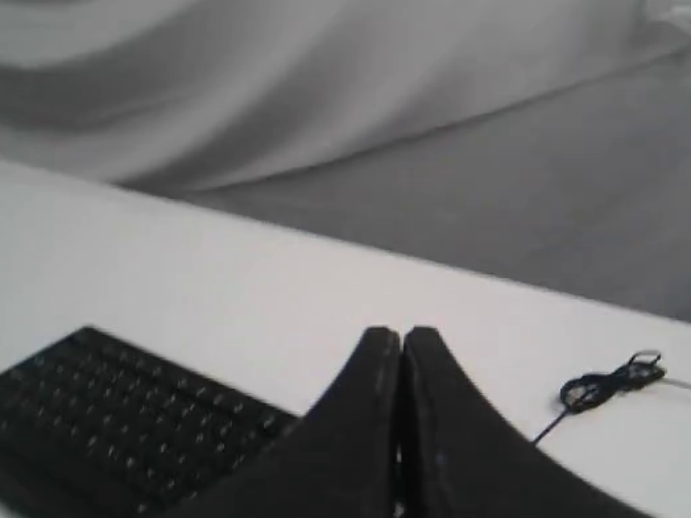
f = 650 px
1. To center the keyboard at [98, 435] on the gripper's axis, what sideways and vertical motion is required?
20.0 cm to the left and 21.9 cm down
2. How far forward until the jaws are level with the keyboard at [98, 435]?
27.4 cm
